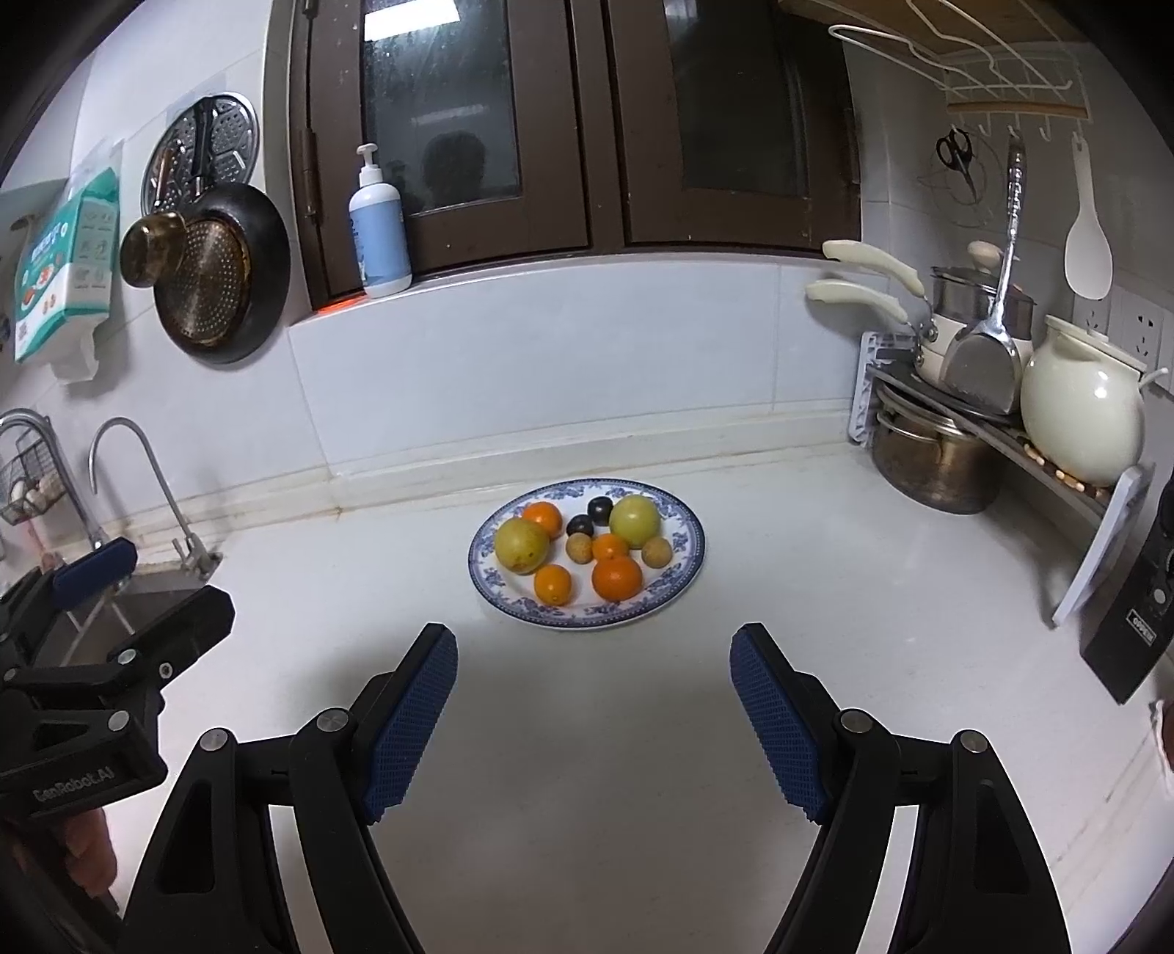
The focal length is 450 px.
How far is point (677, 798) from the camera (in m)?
0.219
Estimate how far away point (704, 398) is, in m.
0.530
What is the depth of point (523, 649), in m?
0.329
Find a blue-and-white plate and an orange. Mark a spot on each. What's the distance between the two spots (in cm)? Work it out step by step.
Blue-and-white plate: at (507, 591), depth ≈ 37.0 cm
Orange: at (617, 577), depth ≈ 34.8 cm
Offset across the image ≈ 9.2 cm
Depth offset = 37.0 − 34.8 = 2.2 cm
Straight-line distance = √(offset across the image² + depth offset²) = √(9.2² + 2.2²) = 9.5 cm
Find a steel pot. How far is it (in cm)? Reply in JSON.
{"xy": [939, 465], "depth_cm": 39.7}
